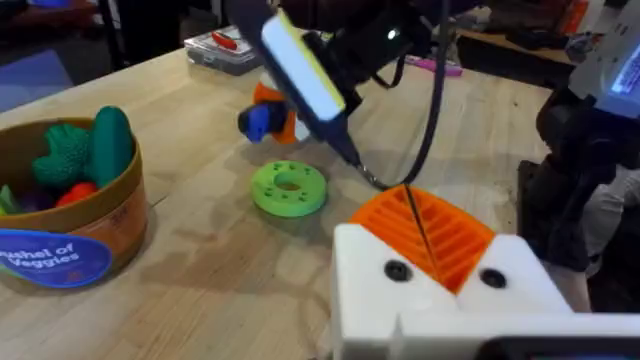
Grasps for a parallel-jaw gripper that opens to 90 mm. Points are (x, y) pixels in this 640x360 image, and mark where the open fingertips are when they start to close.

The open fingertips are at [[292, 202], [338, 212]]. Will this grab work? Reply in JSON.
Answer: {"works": false, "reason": "finger_hits_object"}

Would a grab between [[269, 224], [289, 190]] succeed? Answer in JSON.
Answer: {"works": true}

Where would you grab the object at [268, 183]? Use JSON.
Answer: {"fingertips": [[280, 230], [292, 187]]}

